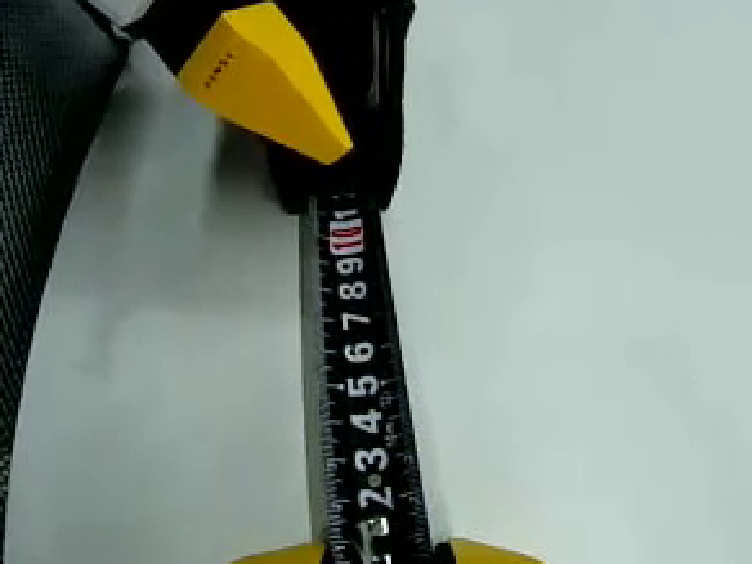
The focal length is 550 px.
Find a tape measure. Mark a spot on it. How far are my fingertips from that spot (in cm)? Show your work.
Where the fingertips would meet: at (403, 519), depth ≈ 12.5 cm
Tape measure: at (366, 462), depth ≈ 12.3 cm
Ahead = object depth − fingertip depth = 12.3 − 12.5 = -0.2 cm
Right of the fingertips ≈ -0.9 cm
Down from the fingertips ≈ -1.7 cm
Straight-line distance = √(ahead² + right² + down²) = √((-0.2)² + (-0.9)² + (-1.7)²) = 1.9 cm
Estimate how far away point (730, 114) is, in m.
0.228
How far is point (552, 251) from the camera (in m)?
0.179
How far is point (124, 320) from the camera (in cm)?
16.3
